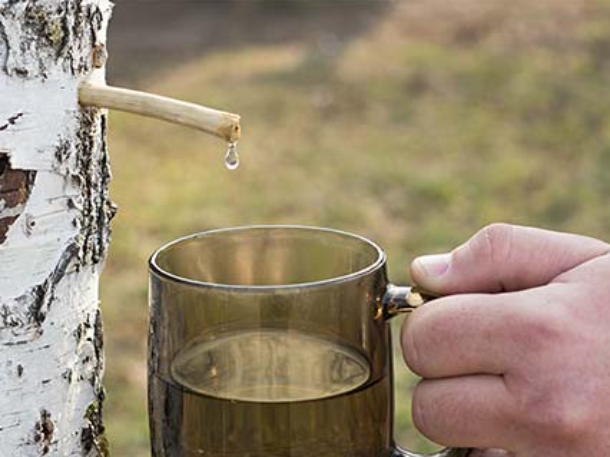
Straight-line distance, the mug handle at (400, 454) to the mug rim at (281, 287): 8.2 centimeters.
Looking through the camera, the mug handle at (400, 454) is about 64.3 centimeters away.
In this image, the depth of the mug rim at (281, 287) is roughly 59.9 centimeters.
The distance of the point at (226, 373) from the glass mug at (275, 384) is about 1.6 centimeters.
